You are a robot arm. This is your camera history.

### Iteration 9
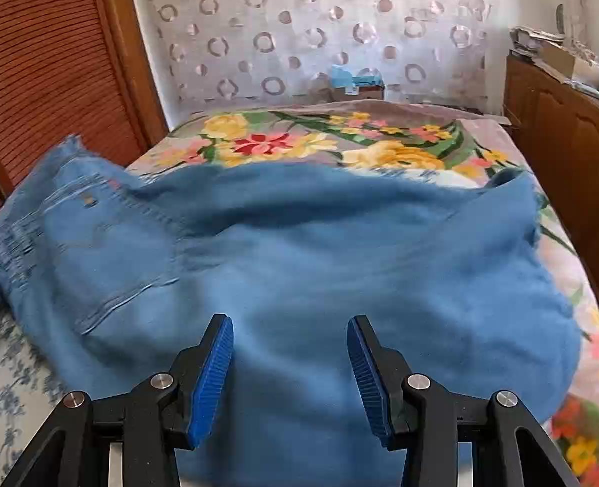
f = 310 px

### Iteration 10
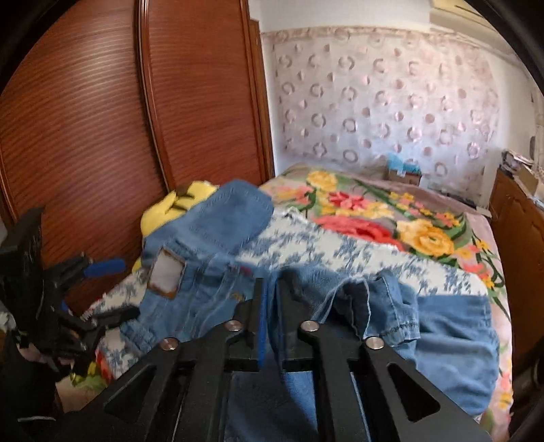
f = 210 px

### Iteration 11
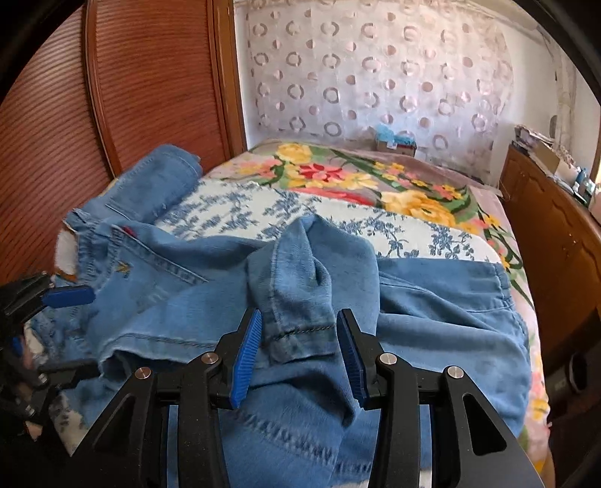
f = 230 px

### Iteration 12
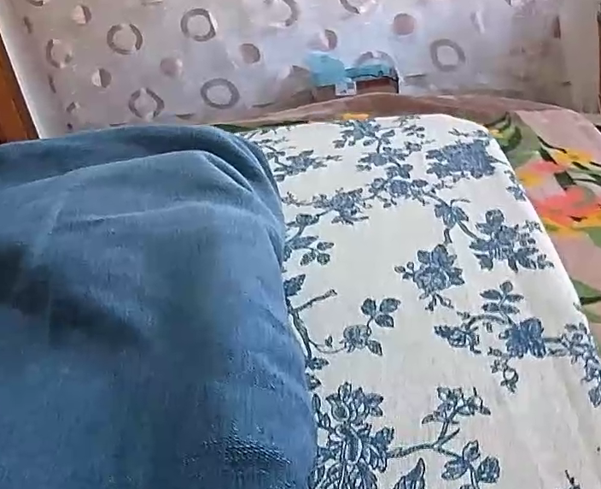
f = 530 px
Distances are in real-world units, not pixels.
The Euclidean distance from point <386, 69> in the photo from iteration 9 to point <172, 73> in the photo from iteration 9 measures 154 cm.
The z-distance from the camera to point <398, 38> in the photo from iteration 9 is 169 cm.
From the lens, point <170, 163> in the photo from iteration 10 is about 99 cm away.
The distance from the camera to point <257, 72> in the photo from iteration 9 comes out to 201 cm.
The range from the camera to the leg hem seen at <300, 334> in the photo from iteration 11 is 12 cm.
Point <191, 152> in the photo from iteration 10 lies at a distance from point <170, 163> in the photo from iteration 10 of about 15 cm.
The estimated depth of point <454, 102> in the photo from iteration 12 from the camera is 158 cm.
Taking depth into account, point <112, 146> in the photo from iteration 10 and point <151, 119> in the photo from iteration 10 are 22 cm apart.
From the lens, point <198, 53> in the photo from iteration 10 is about 86 cm away.
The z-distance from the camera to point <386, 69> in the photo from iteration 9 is 184 cm.
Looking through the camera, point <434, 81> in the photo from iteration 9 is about 179 cm away.
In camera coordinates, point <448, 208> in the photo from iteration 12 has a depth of 30 cm.
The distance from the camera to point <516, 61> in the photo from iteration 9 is 142 cm.
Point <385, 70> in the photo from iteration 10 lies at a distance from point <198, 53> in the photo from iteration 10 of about 139 cm.
